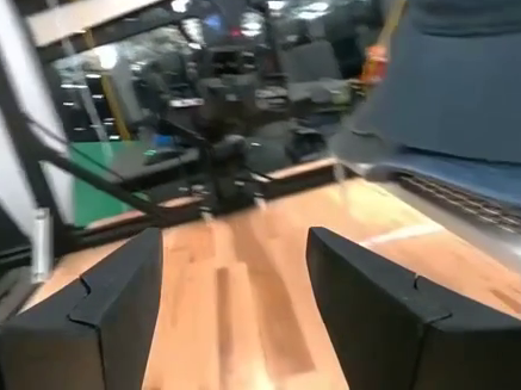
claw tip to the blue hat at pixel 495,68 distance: 0.210 metres
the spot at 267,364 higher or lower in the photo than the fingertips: lower
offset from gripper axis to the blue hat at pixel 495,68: right 0.158 metres; up 0.036 metres
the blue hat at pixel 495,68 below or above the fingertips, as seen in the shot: above
